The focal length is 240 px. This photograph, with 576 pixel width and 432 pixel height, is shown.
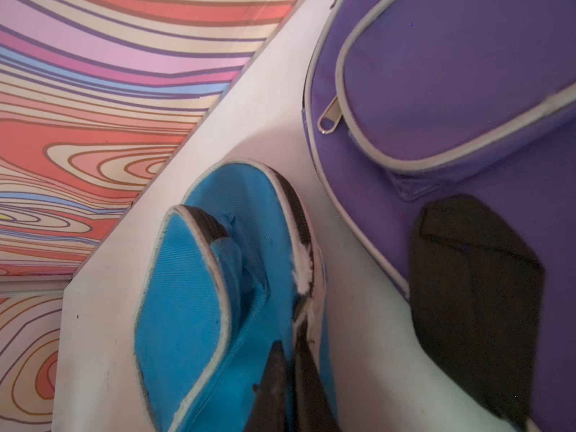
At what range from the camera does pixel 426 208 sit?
0.100 metres

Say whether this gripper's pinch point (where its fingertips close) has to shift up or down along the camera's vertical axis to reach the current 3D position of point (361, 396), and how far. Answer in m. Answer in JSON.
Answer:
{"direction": "down", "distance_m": 0.034}

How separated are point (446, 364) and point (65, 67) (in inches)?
14.25

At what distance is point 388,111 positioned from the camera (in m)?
0.110

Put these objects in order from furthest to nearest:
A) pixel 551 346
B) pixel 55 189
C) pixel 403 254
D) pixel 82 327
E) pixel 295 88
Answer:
pixel 82 327 → pixel 55 189 → pixel 295 88 → pixel 403 254 → pixel 551 346

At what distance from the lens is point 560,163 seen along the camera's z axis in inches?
3.12

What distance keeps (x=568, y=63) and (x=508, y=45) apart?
0.061ft

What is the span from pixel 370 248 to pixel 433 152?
4.7 centimetres

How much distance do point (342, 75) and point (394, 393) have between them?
14.8 cm

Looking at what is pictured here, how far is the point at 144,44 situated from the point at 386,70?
23.6cm

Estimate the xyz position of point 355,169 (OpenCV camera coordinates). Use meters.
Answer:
(0.035, -0.022, 0.124)

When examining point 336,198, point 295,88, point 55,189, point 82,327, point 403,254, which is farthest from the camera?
point 82,327

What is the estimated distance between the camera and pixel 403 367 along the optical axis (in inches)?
4.45

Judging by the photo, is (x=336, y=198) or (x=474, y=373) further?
(x=336, y=198)

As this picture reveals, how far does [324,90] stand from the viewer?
0.457 ft

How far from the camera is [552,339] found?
0.248ft

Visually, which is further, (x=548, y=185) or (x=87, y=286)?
(x=87, y=286)

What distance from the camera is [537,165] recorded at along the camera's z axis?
83mm

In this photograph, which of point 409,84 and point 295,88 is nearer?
point 409,84

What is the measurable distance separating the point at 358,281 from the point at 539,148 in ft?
0.291

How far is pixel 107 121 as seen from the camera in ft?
0.950

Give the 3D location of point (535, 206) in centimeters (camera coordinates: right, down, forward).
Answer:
(8.4, -0.3, 8.2)

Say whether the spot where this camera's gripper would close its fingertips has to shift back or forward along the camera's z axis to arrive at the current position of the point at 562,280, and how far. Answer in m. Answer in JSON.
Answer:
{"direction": "back", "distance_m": 0.019}

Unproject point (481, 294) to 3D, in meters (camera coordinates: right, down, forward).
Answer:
(0.069, 0.026, 0.086)

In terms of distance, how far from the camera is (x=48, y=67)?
23.2cm

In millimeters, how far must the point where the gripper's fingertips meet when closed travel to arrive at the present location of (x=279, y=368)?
20

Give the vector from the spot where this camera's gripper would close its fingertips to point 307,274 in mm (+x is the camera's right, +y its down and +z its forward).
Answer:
(6, -30, -6)
